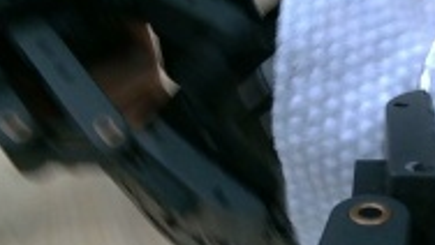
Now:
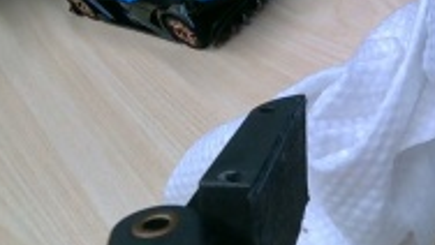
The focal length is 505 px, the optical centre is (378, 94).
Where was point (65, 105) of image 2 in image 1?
out of view
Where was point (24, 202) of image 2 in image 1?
out of view
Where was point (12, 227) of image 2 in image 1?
out of view
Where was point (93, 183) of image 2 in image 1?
out of view
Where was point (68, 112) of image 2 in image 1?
out of view
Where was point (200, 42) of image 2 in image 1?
out of view
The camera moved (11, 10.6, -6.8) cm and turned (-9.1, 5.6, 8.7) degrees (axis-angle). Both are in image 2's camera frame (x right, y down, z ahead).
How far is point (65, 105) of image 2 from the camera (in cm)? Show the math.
Match in image 1: out of view, so can't triangulate
Depth by eye ≈ 24.6 cm
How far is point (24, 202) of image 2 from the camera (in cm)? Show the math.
Match in image 1: out of view, so can't triangulate
Depth by eye ≈ 20.9 cm
